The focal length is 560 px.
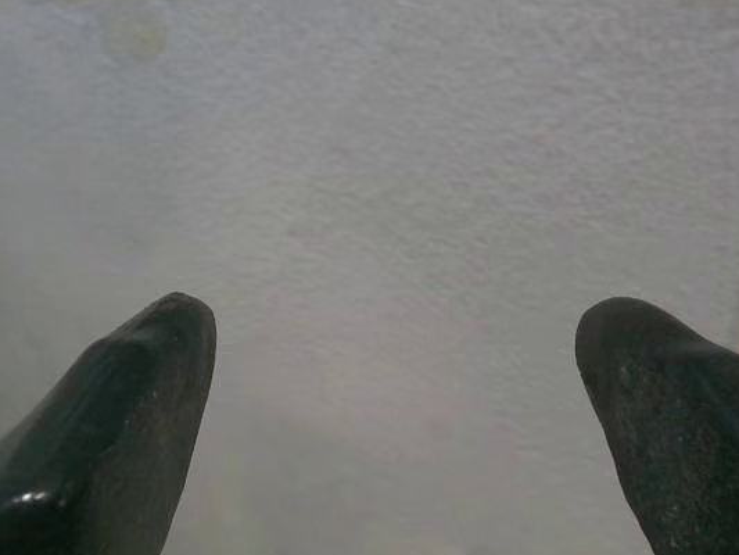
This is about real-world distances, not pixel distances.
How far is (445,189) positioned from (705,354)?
122mm

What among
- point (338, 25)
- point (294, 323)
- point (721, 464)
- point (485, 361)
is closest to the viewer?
point (721, 464)

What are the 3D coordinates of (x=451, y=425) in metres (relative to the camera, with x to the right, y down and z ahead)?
(0.037, 0.068, 0.256)

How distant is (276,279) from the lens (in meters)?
0.26

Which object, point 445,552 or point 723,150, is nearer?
point 723,150

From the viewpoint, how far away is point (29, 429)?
0.06 metres

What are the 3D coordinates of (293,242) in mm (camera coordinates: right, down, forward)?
(-33, -15, 237)

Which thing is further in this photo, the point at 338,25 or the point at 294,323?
the point at 294,323

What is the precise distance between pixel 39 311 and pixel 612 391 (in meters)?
0.43

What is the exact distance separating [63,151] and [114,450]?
268 mm

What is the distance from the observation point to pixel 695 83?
0.14m

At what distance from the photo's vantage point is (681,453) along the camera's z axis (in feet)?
0.23

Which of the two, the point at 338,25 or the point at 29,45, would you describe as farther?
the point at 29,45

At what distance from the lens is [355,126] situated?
19.1 centimetres

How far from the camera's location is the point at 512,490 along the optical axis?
0.26m

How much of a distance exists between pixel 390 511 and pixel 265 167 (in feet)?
0.71

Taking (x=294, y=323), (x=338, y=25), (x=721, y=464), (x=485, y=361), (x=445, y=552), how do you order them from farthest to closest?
(x=445, y=552), (x=294, y=323), (x=485, y=361), (x=338, y=25), (x=721, y=464)

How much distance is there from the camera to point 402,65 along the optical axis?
0.562 ft

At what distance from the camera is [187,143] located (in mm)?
234

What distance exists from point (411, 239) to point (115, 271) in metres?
0.20

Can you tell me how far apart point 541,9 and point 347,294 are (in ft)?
0.43

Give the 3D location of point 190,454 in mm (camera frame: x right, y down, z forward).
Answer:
(-29, 28, 89)

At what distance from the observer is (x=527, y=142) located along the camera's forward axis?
0.546 ft
